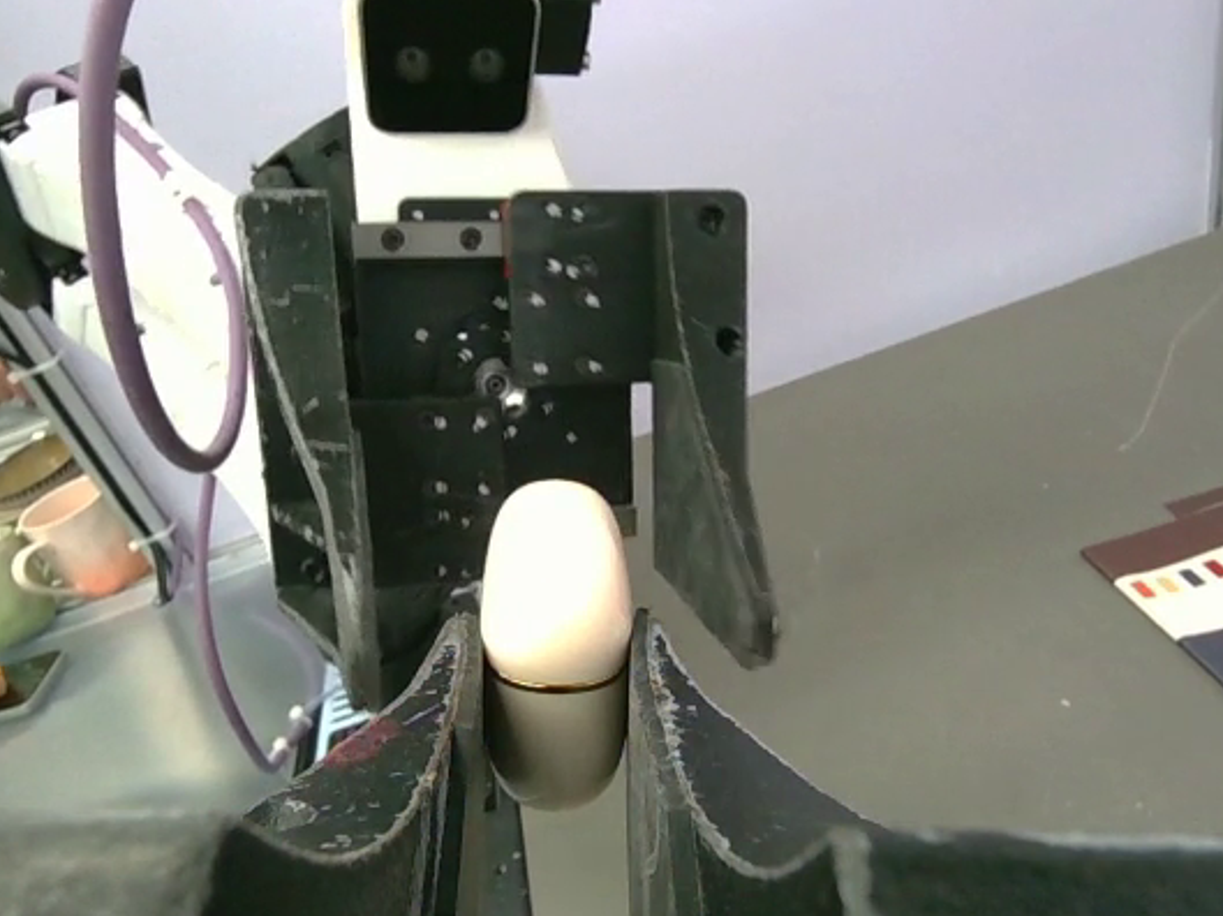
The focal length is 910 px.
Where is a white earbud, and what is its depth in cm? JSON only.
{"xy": [558, 595], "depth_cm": 12.5}
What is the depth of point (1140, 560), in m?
0.506
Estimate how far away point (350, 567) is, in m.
0.178
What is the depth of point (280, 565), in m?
0.227
